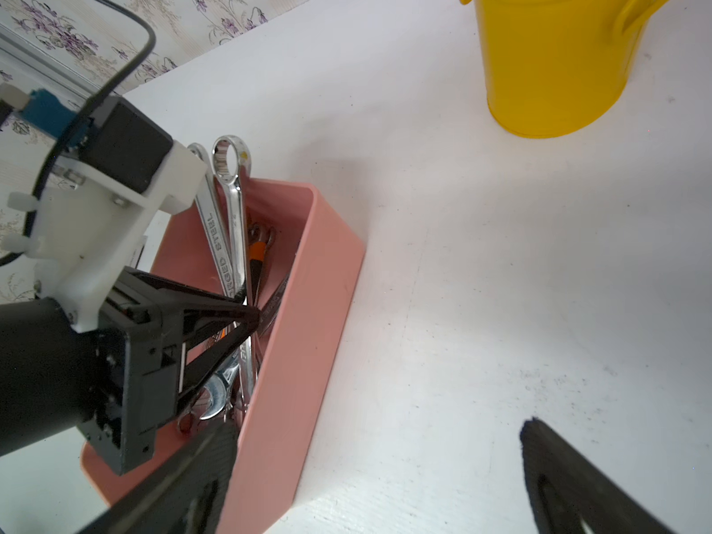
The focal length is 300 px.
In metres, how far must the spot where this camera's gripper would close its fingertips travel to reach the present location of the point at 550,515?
0.052

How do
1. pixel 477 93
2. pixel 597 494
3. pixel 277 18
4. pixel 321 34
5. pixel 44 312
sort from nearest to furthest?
1. pixel 597 494
2. pixel 44 312
3. pixel 477 93
4. pixel 321 34
5. pixel 277 18

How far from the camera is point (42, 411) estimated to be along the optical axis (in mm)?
135

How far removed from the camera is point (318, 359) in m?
0.229

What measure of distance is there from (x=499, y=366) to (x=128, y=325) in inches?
8.19

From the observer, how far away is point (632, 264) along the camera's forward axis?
6.80 inches

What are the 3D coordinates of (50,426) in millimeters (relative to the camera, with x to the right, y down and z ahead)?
(-138, 67, 141)

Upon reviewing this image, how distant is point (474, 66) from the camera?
0.848 ft

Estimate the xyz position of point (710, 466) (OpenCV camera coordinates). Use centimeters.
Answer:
(17.5, 9.2, 14.1)

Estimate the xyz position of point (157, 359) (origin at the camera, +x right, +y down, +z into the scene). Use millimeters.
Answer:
(-98, 43, 152)

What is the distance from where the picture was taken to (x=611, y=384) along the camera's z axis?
165 millimetres

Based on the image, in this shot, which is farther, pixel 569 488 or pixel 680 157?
pixel 680 157

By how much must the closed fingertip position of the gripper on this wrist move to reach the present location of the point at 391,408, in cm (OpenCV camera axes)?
(2.2, 4.7, 12.4)

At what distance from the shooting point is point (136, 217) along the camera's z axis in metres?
0.153

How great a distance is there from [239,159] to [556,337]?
254 millimetres

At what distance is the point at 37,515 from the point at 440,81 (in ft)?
2.242

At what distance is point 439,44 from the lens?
0.283 m

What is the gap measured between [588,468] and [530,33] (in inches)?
7.31

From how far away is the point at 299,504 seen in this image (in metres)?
0.235

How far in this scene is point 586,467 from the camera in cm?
6.8

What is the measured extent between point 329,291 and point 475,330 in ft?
0.352

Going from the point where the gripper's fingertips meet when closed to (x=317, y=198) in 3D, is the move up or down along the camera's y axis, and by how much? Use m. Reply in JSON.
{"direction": "up", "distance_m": 0.092}

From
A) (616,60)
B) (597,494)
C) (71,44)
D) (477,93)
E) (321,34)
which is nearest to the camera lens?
(597,494)

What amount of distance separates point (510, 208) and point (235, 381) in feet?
0.841

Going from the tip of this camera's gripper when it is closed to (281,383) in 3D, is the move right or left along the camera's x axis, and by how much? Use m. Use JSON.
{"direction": "left", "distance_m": 0.052}

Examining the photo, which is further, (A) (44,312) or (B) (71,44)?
(B) (71,44)
